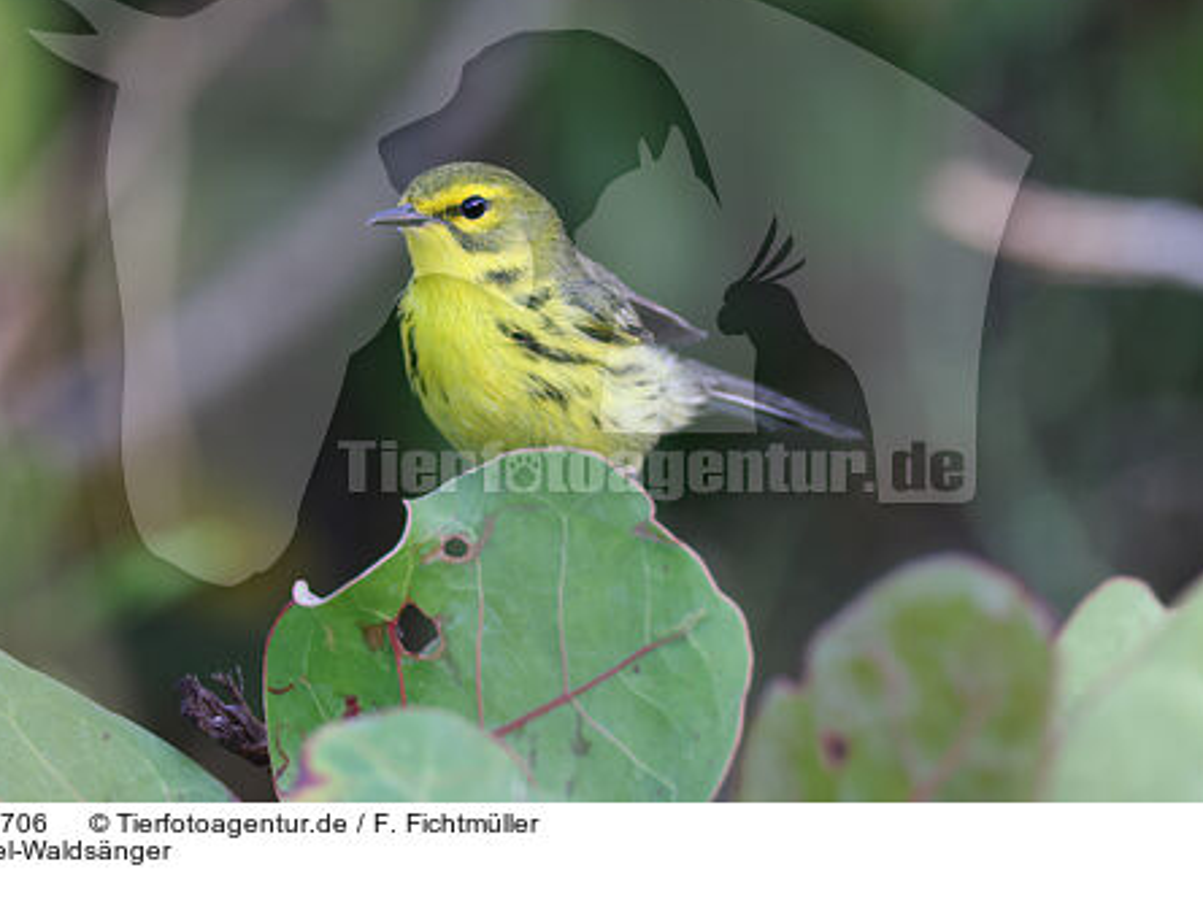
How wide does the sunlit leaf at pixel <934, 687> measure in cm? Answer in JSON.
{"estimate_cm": 6.1}
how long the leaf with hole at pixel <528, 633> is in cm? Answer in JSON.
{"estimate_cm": 10.7}
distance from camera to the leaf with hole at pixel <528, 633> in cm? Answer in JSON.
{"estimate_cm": 55.8}
